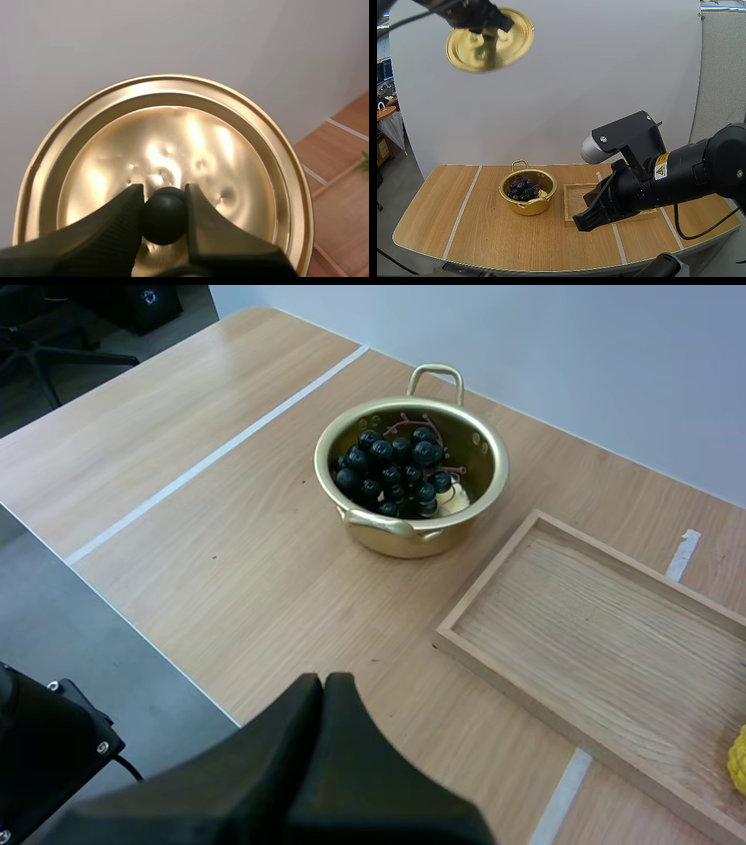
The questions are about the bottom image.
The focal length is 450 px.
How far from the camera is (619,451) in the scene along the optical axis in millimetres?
487

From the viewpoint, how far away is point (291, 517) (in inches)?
17.52

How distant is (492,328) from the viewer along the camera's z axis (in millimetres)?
483

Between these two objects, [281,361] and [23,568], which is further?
[23,568]

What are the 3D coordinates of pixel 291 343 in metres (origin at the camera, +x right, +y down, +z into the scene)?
(-0.117, -0.315, 0.624)

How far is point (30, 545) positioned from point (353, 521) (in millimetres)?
1520

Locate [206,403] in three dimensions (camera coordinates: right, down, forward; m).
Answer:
(-0.207, -0.204, 0.550)

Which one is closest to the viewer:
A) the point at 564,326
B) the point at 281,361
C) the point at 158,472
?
the point at 564,326

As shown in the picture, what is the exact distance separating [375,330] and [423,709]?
48.8 cm

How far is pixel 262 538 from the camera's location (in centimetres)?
43.1

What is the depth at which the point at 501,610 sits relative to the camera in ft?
1.223

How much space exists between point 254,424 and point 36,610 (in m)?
1.149

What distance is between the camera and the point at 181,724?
1.090 metres

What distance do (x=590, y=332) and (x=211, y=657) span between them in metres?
0.451

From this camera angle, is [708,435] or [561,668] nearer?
[561,668]

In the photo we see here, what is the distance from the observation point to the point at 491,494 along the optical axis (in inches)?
14.24

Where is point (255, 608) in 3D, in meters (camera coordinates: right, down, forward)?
(-0.103, 0.033, 0.388)

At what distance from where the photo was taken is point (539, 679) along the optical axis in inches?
13.37

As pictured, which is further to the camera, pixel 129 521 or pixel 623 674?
pixel 129 521

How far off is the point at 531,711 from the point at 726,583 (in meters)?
0.225

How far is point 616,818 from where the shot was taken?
0.964 ft

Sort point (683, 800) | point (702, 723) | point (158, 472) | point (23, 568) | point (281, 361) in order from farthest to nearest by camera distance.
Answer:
point (23, 568) → point (281, 361) → point (158, 472) → point (702, 723) → point (683, 800)

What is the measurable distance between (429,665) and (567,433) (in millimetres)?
326
